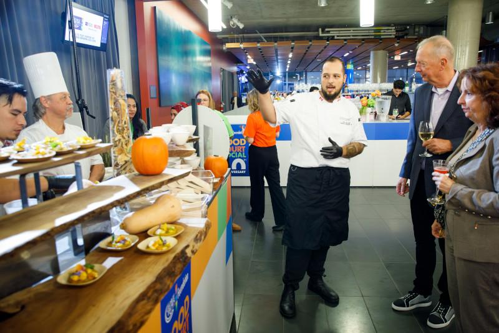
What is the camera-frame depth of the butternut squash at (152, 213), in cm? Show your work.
Edges: (120, 225), (181, 204)
Actual size across the view ≈ 25.5 cm
Size in pixels = √((181 - 120)² + (225 - 204)²) = 65 px
Focal length ≈ 350 px
Distance = focal length · actual size / size in pixels = 350 · 25.5 / 65 = 137.3 cm
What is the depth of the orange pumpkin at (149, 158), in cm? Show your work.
Edges: (150, 135), (150, 175)
Actual size across the view ≈ 15.7 cm
Size in pixels = 175 - 135 = 40 px
Distance = focal length · actual size / size in pixels = 350 · 15.7 / 40 = 137.4 cm
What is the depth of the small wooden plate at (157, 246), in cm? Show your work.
Edges: (137, 245), (176, 244)
Actual size across the view ≈ 13.6 cm
Size in pixels = √((176 - 137)² + (245 - 244)²) = 39 px
Distance = focal length · actual size / size in pixels = 350 · 13.6 / 39 = 122.1 cm
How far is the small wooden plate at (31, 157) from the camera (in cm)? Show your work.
Edges: (11, 158), (55, 153)
Actual size across the view ≈ 12.0 cm
Size in pixels = √((55 - 11)² + (158 - 153)²) = 44 px
Distance = focal length · actual size / size in pixels = 350 · 12.0 / 44 = 95.5 cm
